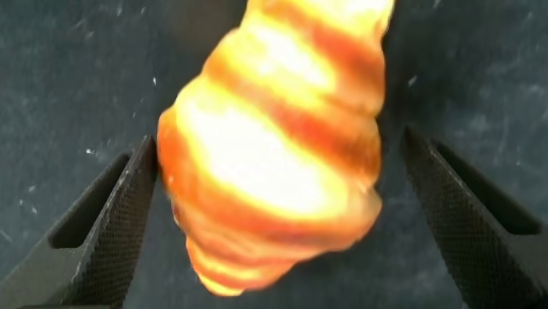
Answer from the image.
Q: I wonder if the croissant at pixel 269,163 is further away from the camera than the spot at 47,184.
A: No
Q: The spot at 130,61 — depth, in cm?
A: 12.3 cm
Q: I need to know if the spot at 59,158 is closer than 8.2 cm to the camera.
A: No
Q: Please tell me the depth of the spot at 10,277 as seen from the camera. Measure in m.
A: 0.064 m
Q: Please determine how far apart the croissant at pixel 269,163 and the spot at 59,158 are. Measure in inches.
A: 4.1 in
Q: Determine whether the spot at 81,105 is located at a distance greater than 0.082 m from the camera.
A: Yes
